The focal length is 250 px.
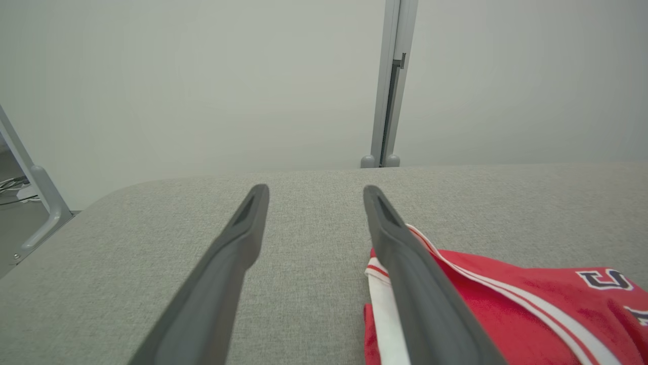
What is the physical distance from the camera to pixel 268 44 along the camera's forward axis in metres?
0.56

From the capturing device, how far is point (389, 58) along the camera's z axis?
0.58m

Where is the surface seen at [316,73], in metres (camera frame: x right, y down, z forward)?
(-0.017, -0.242, 0.598)

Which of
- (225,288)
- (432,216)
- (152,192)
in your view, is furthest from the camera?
(152,192)

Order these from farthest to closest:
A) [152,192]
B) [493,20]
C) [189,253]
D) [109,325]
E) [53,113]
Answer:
1. [53,113]
2. [493,20]
3. [152,192]
4. [189,253]
5. [109,325]

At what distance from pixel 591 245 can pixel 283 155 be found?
61.9 cm

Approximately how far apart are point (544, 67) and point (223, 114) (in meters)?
0.82

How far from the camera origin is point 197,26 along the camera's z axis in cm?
54.5

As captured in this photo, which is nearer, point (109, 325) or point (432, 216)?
point (109, 325)

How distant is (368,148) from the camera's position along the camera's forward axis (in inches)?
27.65

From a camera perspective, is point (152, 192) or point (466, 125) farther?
point (466, 125)

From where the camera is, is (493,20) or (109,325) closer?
(109,325)

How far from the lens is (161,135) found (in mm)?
676

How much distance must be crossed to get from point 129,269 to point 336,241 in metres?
0.20

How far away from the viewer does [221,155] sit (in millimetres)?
706

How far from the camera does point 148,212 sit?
1.021 feet

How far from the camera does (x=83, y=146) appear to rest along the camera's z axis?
2.260 ft

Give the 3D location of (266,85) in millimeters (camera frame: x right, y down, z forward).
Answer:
(-141, -217, 611)

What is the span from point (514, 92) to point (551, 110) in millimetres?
129

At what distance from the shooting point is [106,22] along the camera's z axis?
534 mm

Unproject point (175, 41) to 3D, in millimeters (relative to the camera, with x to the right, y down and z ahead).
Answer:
(-338, -303, 559)

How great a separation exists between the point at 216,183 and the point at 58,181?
76.9 centimetres

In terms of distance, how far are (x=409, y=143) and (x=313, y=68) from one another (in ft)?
1.08
